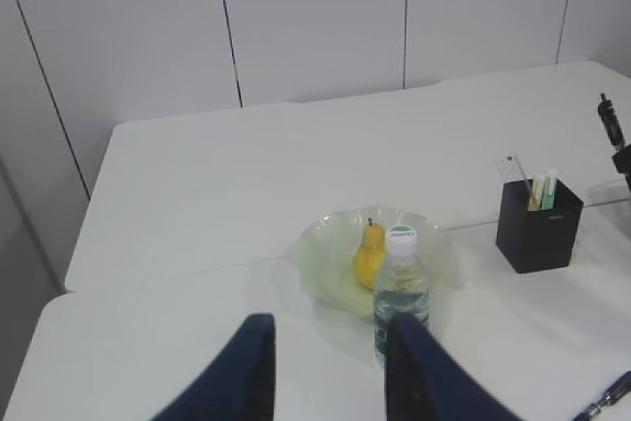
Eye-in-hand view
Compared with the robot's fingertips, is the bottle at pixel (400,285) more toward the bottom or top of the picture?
top
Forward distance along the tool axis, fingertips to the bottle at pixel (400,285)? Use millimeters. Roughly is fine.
381
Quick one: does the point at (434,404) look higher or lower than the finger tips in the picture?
lower
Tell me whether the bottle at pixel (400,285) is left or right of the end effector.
right
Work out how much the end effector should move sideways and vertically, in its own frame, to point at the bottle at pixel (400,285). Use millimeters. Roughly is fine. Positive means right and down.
(77, 195)
